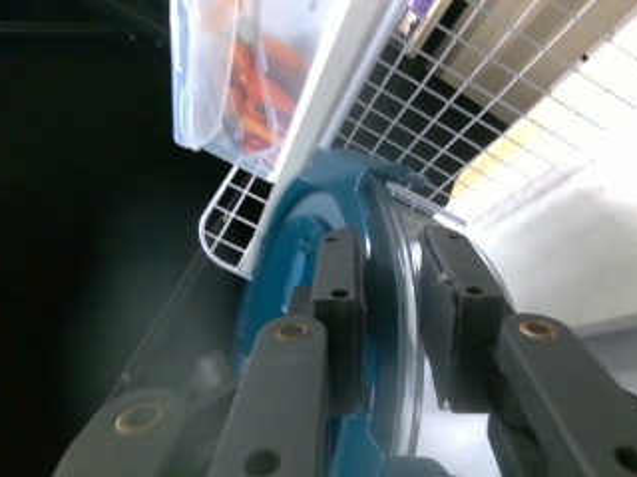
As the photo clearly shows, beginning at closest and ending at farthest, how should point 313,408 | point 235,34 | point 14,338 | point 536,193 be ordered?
point 313,408 < point 235,34 < point 536,193 < point 14,338

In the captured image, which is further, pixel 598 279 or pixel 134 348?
pixel 134 348

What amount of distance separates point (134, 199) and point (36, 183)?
0.858ft

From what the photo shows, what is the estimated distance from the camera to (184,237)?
4.741 ft

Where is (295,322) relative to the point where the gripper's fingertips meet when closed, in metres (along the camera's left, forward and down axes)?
(0.021, -0.037, 0.008)

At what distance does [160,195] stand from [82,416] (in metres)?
0.678

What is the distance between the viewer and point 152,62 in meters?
1.574

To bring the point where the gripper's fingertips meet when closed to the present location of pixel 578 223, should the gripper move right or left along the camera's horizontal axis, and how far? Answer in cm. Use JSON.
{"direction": "right", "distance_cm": 15.3}

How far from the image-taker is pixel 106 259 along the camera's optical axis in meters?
1.339

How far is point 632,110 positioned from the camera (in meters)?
0.268

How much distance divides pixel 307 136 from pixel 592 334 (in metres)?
0.190

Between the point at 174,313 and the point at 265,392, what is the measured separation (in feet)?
4.511

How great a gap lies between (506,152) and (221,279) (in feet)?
3.754

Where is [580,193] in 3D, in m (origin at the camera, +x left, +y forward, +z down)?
(-0.180, 0.284, -0.031)

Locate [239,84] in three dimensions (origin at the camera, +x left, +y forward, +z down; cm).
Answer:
(3.6, 20.5, -7.2)

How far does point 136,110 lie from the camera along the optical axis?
1515 mm

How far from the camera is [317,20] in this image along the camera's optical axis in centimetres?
16.3

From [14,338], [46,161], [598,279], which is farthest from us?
[46,161]

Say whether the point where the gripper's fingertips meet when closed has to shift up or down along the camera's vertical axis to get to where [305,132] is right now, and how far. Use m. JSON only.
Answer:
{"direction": "up", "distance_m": 0.052}

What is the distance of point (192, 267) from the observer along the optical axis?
1.414 meters

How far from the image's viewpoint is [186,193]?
58.72 inches

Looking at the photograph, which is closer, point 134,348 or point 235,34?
point 235,34

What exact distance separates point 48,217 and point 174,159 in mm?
410

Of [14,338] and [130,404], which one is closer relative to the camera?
[130,404]

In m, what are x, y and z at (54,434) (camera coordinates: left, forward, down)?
(0.673, 1.159, 0.503)

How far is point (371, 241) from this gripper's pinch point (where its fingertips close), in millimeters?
20

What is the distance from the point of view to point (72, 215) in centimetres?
134.2
